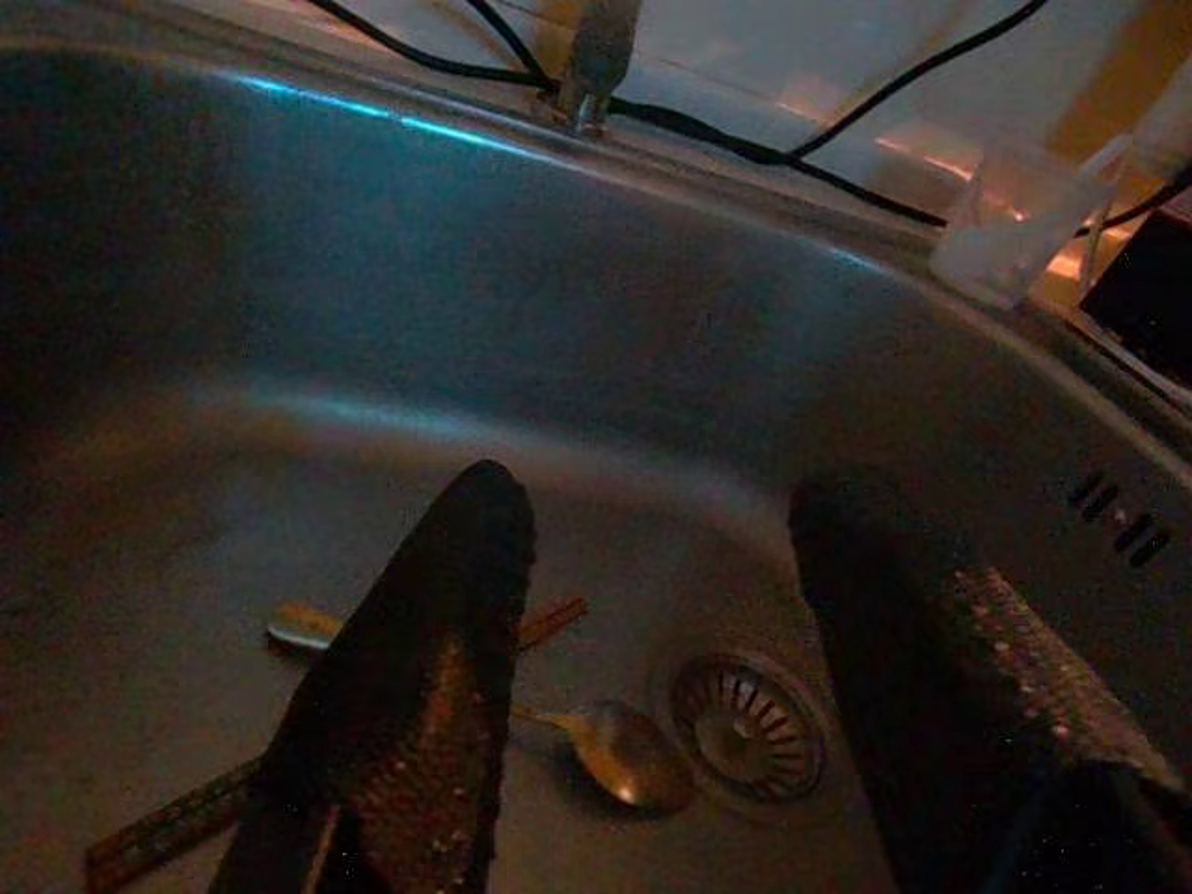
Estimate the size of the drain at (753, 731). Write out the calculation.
Physical size ≈ 8.0 cm
Edges: (683, 667), (814, 787)
Size in the image = sqrt((814 - 683)^2 + (787 - 667)^2) = 178 px
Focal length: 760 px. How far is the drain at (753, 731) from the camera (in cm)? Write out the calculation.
Depth = focal length * physical size / size in the image = 760 * 8.0 / 178 = 34.2 cm
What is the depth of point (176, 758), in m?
0.258
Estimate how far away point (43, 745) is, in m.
0.245
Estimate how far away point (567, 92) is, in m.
0.362
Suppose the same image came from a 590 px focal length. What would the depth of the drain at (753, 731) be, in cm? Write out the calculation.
Depth = focal length * physical size / size in the image = 590 * 8.0 / 178 = 26.5 cm
